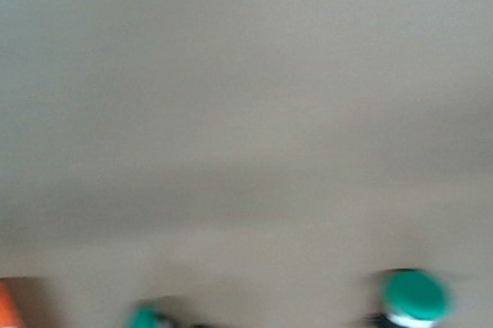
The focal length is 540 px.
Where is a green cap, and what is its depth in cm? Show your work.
Location: (417, 296)
Opposite edges: (384, 298), (447, 298)
Size in the image = 447 - 384 = 63 px
Physical size ≈ 3.7 cm
Depth = focal length · physical size / size in the image = 540 · 3.7 / 63 = 31.7 cm
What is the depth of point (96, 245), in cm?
31.5
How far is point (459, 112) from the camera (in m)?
0.282
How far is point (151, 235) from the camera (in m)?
0.312
